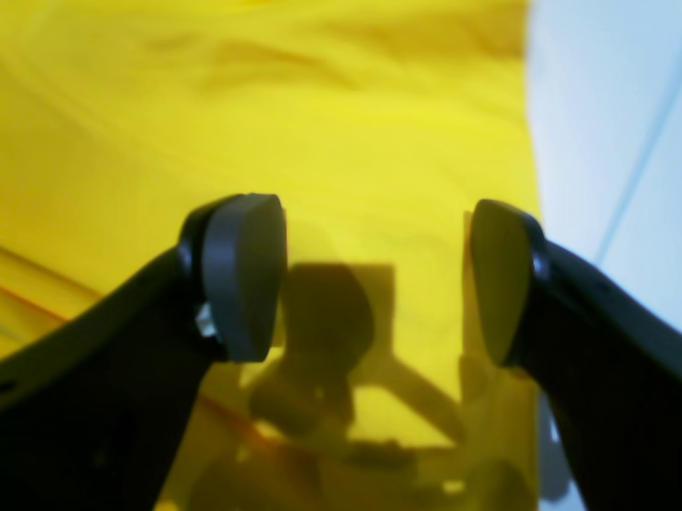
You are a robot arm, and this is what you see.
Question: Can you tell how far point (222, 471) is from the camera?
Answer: 136 millimetres.

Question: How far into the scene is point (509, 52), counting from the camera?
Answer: 125 millimetres.

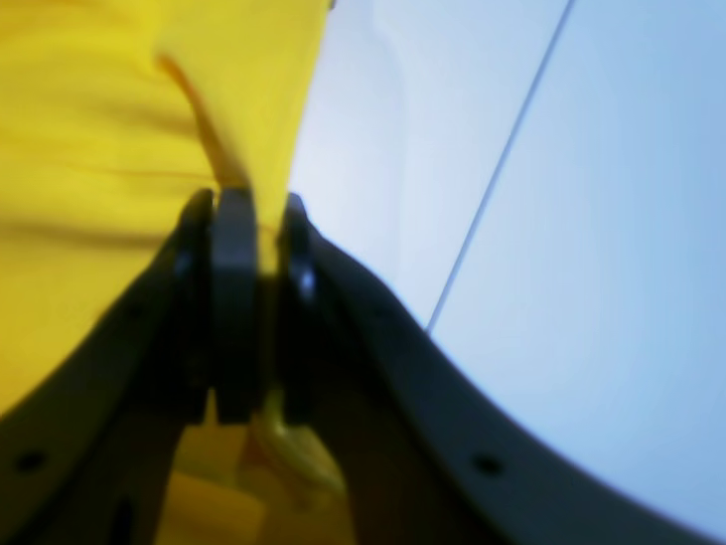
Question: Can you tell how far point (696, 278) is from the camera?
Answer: 180 millimetres.

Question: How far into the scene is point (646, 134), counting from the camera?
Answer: 177 millimetres.

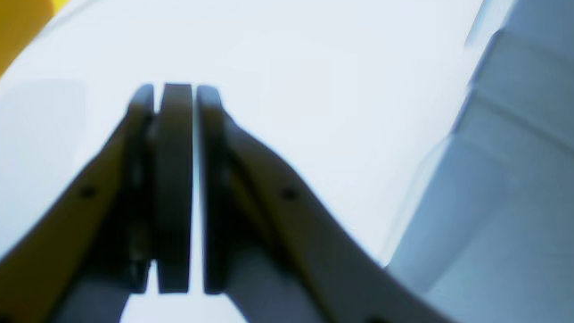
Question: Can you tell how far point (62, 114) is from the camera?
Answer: 167 millimetres.

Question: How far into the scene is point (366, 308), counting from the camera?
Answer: 64 millimetres.

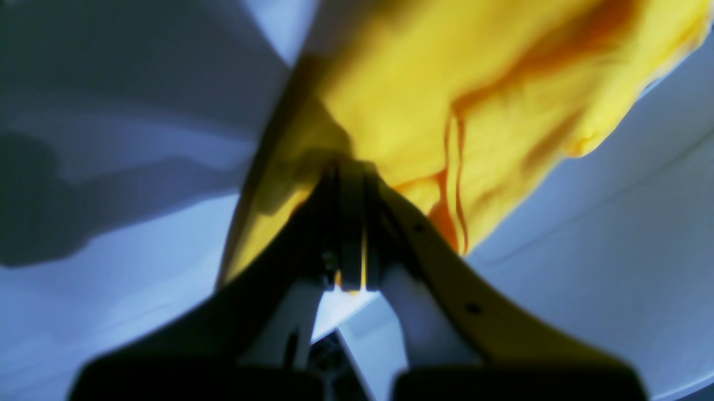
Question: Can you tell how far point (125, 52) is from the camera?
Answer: 69 millimetres.

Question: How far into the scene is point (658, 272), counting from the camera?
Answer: 479 millimetres.

